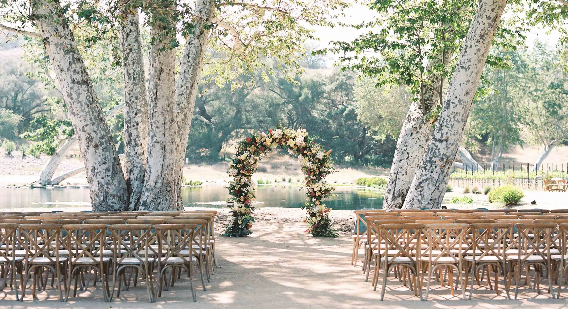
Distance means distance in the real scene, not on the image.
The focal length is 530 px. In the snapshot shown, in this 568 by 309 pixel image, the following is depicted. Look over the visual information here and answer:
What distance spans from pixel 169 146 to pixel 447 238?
6213 mm

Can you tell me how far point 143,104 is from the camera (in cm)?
1134

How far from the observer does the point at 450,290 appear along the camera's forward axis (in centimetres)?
650

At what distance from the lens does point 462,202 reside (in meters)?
20.6

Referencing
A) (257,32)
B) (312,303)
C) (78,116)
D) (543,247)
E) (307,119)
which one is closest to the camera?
(312,303)

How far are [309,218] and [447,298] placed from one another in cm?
637

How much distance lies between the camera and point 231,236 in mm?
12203

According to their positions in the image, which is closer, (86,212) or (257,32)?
(86,212)

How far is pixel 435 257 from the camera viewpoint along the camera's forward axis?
6430 millimetres

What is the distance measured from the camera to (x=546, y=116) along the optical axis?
40.6 m

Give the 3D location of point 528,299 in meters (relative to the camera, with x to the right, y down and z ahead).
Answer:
(2.78, 1.65, 6.03)

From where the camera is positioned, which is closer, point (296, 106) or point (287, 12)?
point (287, 12)

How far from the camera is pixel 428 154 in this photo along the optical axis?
1109 centimetres

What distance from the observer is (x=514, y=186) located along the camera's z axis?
64.3 feet

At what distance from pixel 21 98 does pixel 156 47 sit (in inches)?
2030

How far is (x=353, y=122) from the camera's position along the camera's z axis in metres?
52.8

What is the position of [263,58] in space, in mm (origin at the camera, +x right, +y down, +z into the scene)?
(-1949, -9357, 51594)

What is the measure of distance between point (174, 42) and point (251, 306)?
5.73 m

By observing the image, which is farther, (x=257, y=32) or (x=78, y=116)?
(x=257, y=32)

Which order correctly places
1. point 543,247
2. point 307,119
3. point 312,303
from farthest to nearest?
point 307,119 → point 543,247 → point 312,303

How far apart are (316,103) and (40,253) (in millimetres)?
48361

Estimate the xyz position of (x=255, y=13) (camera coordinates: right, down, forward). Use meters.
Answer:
(-0.85, -4.18, 15.79)

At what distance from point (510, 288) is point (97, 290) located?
5.11 meters
